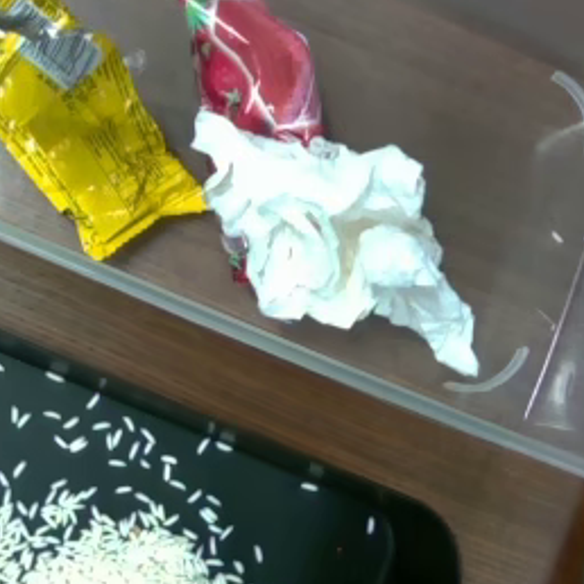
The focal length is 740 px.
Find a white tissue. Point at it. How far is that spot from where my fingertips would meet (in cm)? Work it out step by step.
Where the fingertips would meet: at (231, 541), depth ≈ 9.5 cm
White tissue: at (320, 202), depth ≈ 24.3 cm
Ahead = object depth − fingertip depth = 24.3 − 9.5 = 14.8 cm
Right of the fingertips ≈ 2.8 cm
Down from the fingertips ≈ -6.0 cm
Total distance = √(ahead² + right² + down²) = √(14.8² + 2.8² + (-6.0)²) = 16.2 cm
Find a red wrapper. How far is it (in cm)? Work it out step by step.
Pixel: (250, 50)
Opposite edges: (196, 66), (307, 42)
Size in the image = √((307 − 196)² + (66 − 42)²) = 114 px
Physical size ≈ 4.1 cm
Distance = focal length × physical size ÷ size in the image = 740 × 4.1 ÷ 114 = 26.6 cm
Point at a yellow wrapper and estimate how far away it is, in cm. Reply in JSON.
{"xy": [48, 82], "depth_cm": 23.2}
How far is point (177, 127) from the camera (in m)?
0.297
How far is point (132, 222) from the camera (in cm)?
28.0
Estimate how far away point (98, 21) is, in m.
0.298
